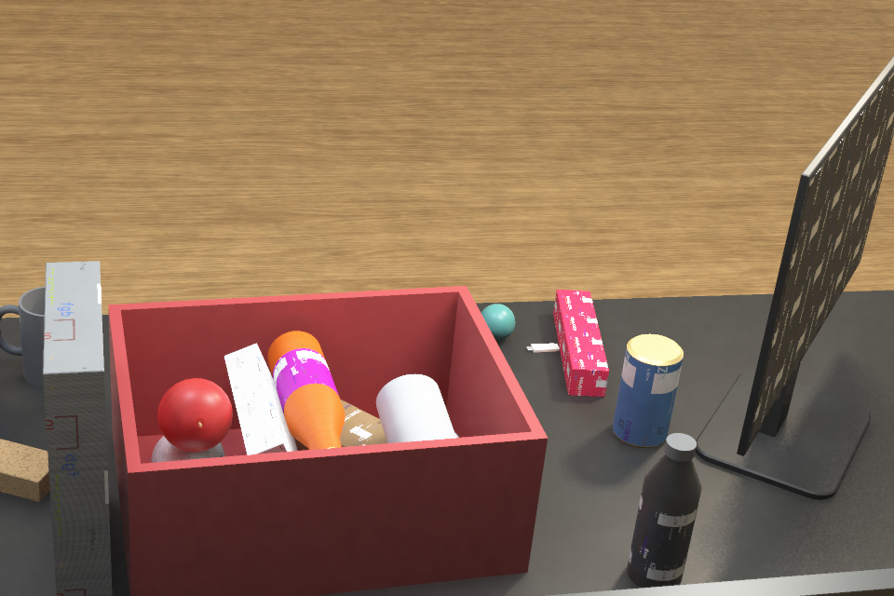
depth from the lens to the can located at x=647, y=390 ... 165 cm
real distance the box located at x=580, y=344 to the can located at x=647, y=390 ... 18 cm
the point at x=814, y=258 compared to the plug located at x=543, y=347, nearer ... the point at x=814, y=258
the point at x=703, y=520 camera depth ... 159 cm
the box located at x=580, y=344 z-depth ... 181 cm
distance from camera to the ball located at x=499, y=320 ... 185 cm
